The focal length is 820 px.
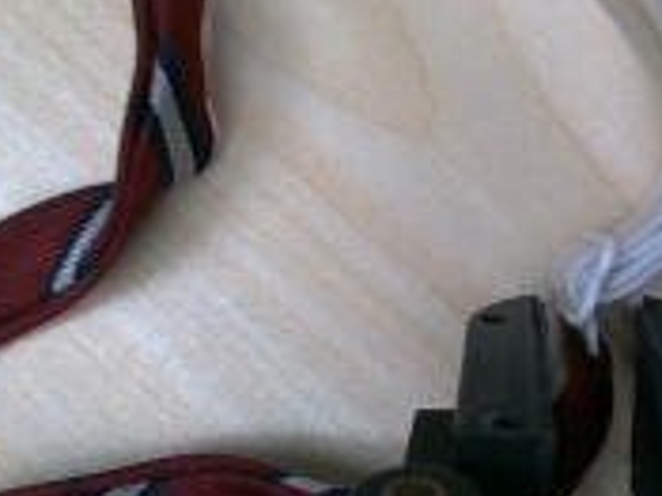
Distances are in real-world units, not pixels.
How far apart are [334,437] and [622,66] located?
0.06 metres

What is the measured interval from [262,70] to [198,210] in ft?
0.07

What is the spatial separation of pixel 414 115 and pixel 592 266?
0.03 meters

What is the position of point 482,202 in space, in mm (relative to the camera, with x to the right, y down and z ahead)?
(21, -6, 110)

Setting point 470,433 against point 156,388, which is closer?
point 470,433

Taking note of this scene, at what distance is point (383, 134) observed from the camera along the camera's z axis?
113 millimetres

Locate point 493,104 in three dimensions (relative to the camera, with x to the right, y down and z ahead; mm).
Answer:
(22, -19, 110)

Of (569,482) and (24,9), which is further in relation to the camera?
(24,9)

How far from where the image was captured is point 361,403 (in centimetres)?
11.4

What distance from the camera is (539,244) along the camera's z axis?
0.356 feet

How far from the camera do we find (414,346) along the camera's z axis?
11.2 cm

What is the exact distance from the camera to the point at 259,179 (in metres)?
0.12

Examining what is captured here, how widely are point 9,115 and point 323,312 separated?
0.166 feet

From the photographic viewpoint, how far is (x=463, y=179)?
0.364ft

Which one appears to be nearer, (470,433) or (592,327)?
(470,433)

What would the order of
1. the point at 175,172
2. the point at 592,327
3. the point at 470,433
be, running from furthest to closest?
1. the point at 175,172
2. the point at 592,327
3. the point at 470,433

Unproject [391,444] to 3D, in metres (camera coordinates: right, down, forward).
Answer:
(0.008, 0.027, 0.113)

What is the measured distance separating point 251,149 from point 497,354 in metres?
0.05

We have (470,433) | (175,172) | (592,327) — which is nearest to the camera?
(470,433)

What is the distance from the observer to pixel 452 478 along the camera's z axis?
0.07 metres

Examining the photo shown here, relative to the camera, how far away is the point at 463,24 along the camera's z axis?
0.11 metres

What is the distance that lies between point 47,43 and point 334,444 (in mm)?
67

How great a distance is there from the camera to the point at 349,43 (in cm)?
11.5
